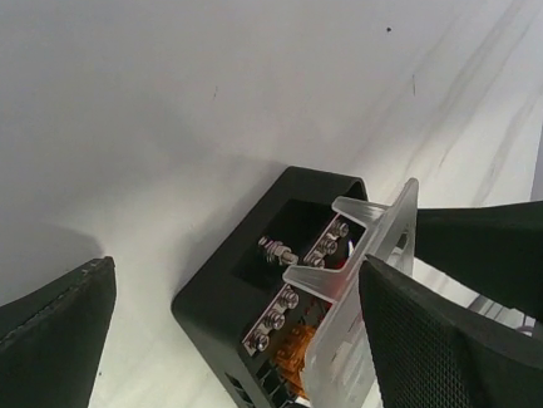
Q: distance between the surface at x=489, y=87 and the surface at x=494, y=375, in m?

Approximately 0.376m

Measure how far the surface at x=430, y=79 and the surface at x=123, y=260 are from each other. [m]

Approximately 0.232m

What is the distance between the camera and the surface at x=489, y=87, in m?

Approximately 0.402m

